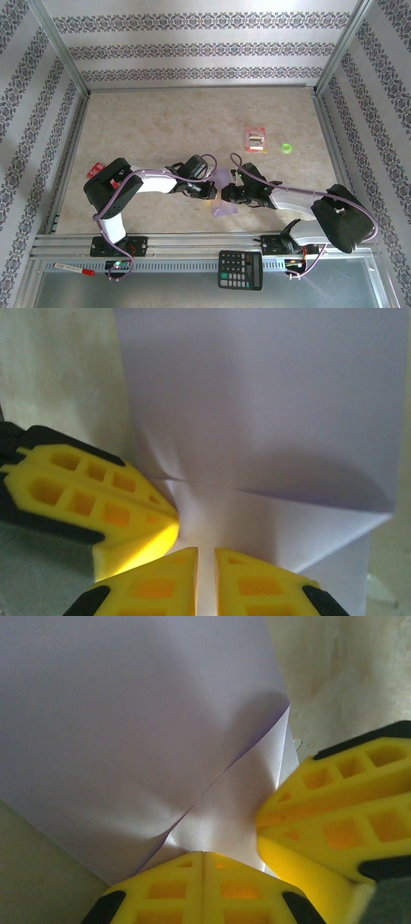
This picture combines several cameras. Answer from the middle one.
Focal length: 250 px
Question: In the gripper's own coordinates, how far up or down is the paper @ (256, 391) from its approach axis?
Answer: Up 58 mm

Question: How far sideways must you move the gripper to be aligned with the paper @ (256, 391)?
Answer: Right 16 mm

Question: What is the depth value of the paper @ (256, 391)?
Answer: Approximately 81 mm

